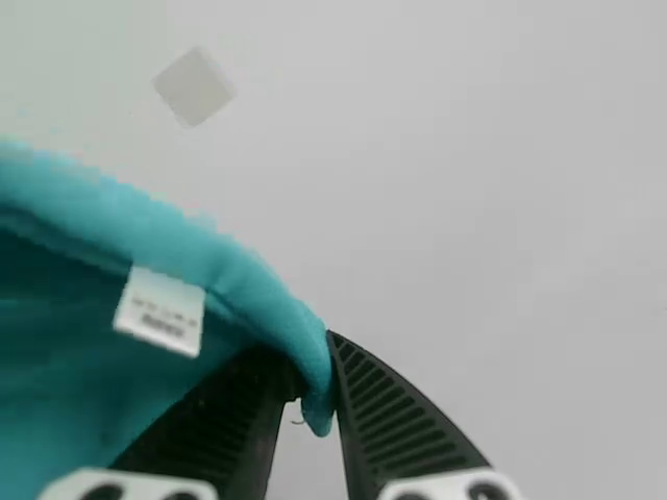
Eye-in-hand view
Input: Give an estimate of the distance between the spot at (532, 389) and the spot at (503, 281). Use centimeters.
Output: 12.2 centimeters
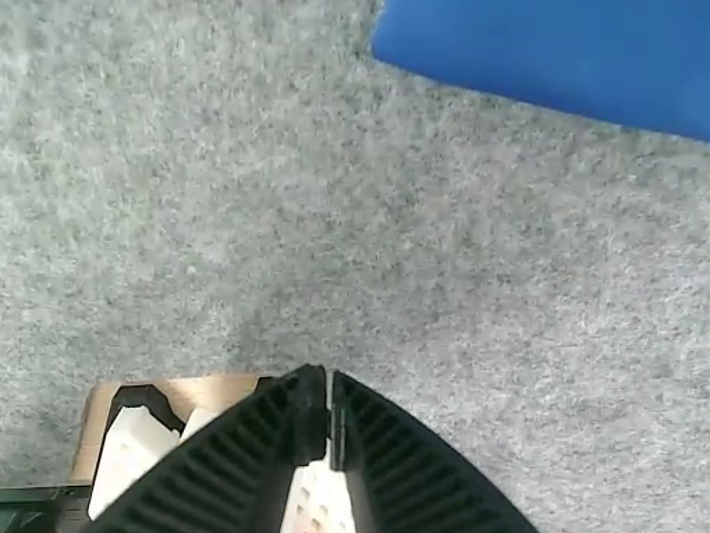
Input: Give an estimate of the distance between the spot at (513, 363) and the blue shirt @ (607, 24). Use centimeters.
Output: 11.4 centimeters
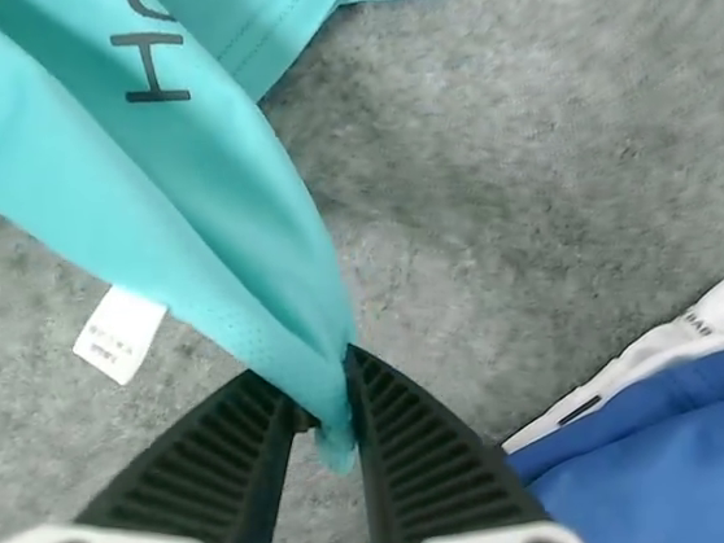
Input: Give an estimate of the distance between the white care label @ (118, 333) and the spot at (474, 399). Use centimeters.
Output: 13.4 centimeters
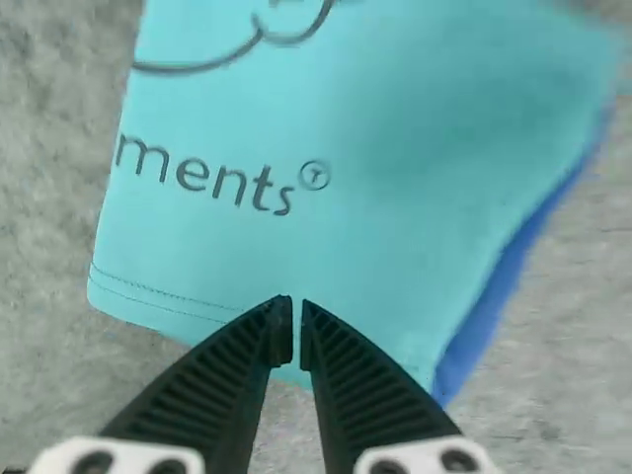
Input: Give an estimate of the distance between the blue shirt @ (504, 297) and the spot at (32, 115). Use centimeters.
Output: 24.2 centimeters
